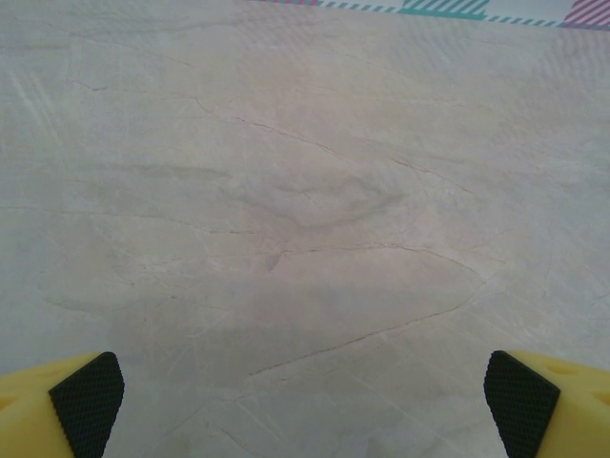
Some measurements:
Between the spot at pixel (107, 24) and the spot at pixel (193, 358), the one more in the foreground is the spot at pixel (193, 358).
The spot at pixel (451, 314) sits 17 cm from the camera.
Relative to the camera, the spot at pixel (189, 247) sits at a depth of 18 cm.
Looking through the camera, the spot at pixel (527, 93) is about 28 cm away.
